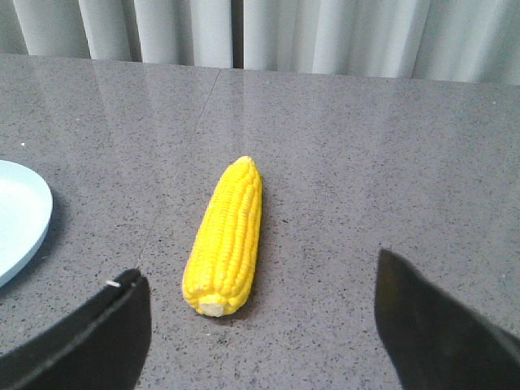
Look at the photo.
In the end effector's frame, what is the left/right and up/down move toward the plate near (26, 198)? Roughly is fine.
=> left: 23cm, down: 8cm
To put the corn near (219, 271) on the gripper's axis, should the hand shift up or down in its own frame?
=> down
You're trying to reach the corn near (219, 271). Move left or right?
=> left
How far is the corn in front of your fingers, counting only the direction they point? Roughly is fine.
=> 14cm
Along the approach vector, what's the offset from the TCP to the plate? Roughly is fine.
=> 26cm
